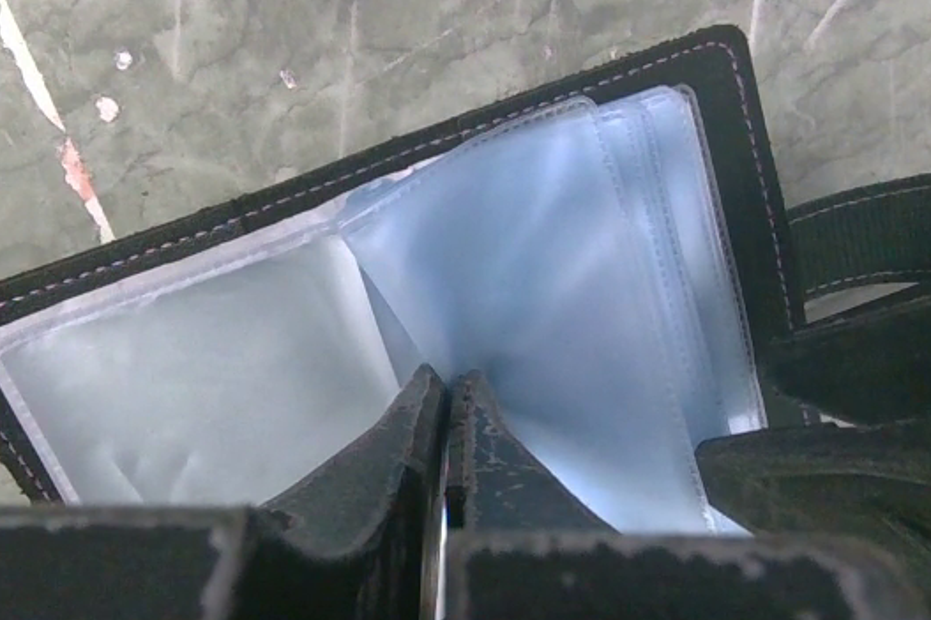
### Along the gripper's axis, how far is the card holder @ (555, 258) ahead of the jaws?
~0.016 metres

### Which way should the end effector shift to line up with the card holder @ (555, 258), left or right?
right

